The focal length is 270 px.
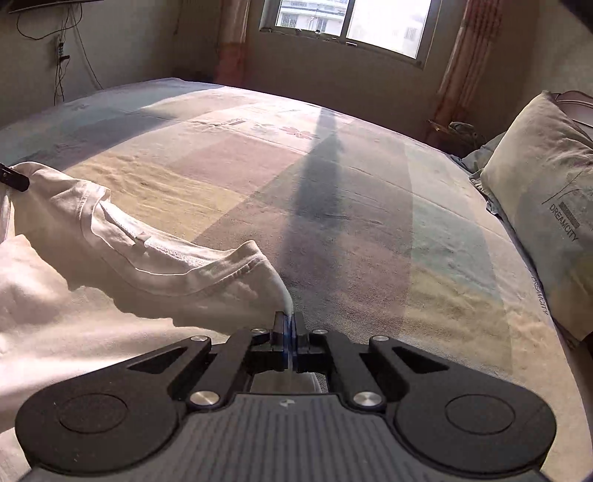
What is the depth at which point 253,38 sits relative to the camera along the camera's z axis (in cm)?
186.0

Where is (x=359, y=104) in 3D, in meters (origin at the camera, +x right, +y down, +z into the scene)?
(0.572, -1.185, 1.907)

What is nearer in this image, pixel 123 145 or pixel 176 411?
pixel 176 411

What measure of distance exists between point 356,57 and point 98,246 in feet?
7.509

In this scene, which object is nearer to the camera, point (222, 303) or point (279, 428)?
point (279, 428)

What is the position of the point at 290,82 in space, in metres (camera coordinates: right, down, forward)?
(0.031, -1.435, 1.994)

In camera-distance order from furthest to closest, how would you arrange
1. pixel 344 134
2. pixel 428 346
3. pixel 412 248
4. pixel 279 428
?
pixel 344 134
pixel 412 248
pixel 428 346
pixel 279 428

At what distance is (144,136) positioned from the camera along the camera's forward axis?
0.519 meters

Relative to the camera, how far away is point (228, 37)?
1767 mm

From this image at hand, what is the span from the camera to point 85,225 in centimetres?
17.3

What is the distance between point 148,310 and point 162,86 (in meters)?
1.398

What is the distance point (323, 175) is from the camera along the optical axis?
0.496 meters

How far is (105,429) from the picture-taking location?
1.53 inches

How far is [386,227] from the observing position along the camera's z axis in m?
0.397

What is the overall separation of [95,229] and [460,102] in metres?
2.212

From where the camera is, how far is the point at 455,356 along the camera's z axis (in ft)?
0.782

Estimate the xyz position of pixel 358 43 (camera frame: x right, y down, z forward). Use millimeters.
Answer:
(572, -1673, 1675)

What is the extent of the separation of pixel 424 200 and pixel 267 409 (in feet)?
1.884

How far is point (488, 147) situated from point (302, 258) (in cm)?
119.1

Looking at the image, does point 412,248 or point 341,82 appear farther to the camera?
point 341,82

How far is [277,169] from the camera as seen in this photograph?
1.576ft

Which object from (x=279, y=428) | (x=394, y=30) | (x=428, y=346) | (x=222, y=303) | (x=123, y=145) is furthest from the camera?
(x=394, y=30)

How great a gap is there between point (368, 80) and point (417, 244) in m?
1.995
